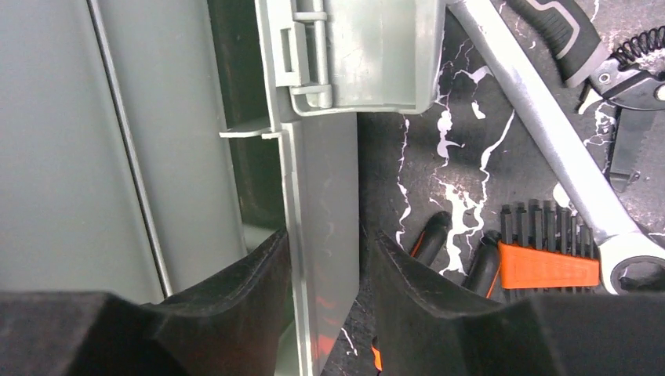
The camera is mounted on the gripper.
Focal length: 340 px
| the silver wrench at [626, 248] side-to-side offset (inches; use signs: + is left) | -6.2 |
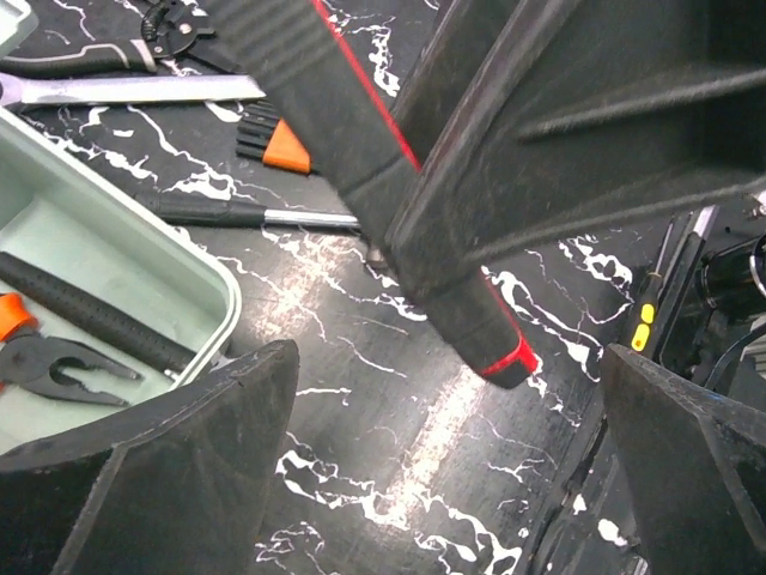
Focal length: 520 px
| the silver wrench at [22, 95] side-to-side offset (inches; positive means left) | 10.6 |
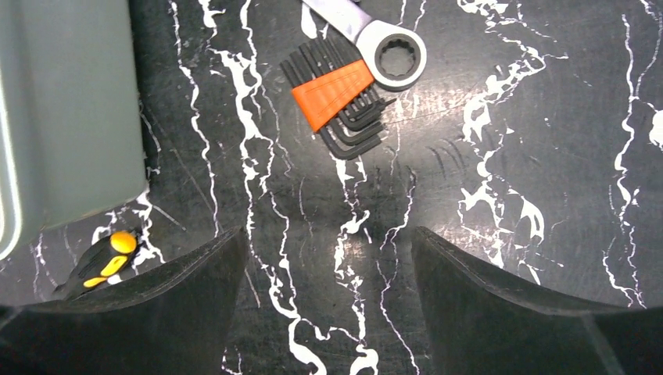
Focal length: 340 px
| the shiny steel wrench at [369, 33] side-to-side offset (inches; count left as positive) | -1.0 |
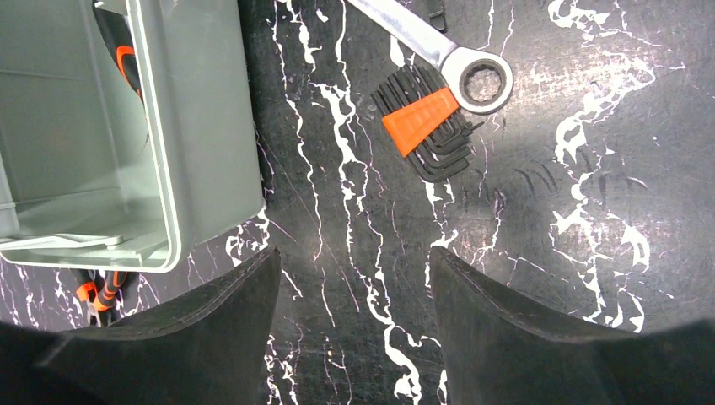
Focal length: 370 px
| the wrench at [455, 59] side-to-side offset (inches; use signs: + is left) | -2.6 |
